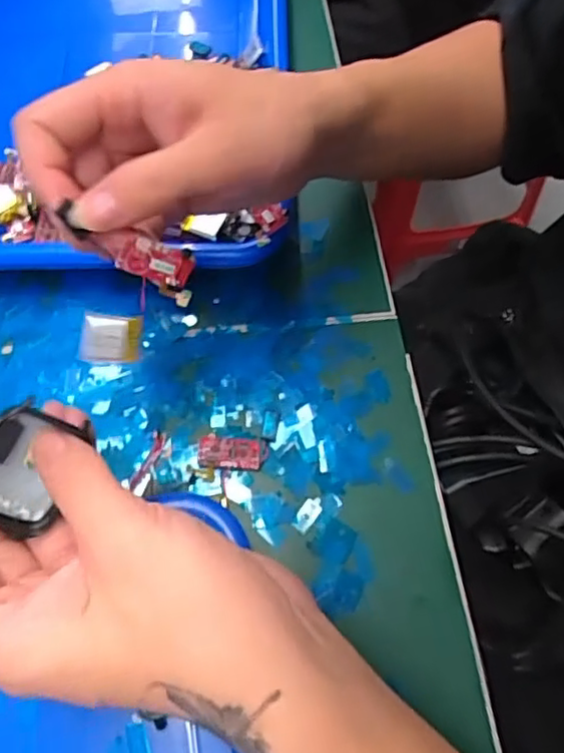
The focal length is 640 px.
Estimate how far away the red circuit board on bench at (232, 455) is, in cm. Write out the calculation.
Edge pixels: (197, 451), (266, 456)
Physical size ≈ 3.4 cm
Size in the image = √((266 - 197)² + (456 - 451)²) = 69 px
Depth = focal length × physical size / size in the image = 640 × 3.4 / 69 = 31.5 cm
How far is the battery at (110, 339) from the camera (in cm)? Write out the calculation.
Edge pixels: (80, 340), (141, 340)
Physical size ≈ 2.4 cm
Size in the image = 141 - 80 = 61 px
Depth = focal length × physical size / size in the image = 640 × 2.4 / 61 = 25.2 cm
